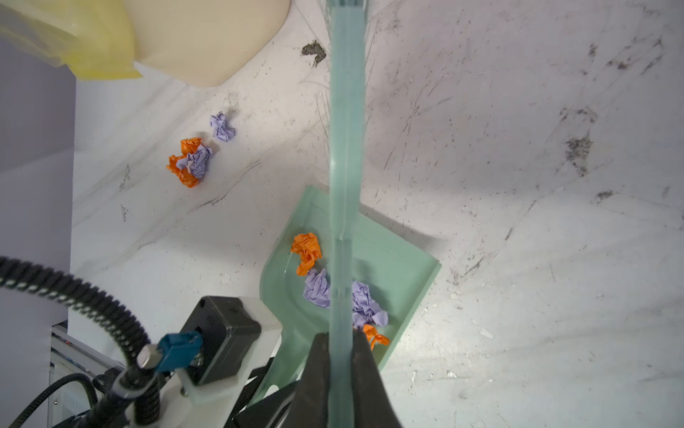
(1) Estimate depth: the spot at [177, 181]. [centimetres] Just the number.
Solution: 35.0
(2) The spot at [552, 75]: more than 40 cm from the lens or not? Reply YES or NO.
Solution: NO
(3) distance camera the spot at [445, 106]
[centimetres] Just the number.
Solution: 21.6
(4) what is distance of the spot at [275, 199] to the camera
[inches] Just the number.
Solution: 11.2
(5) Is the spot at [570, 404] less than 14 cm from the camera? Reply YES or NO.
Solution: NO
